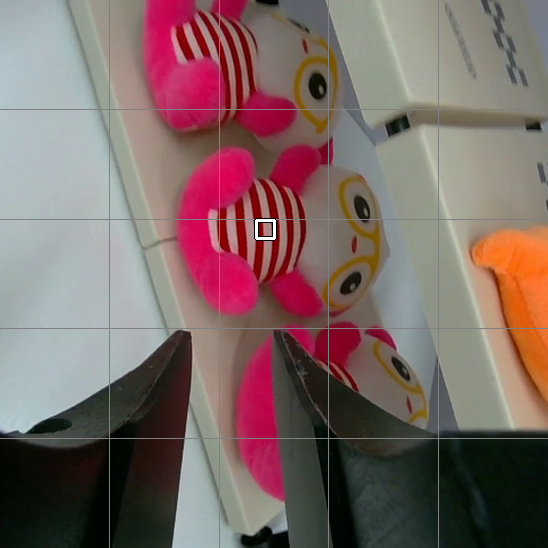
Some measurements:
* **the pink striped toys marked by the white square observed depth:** 312 mm
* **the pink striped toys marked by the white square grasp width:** 117 mm
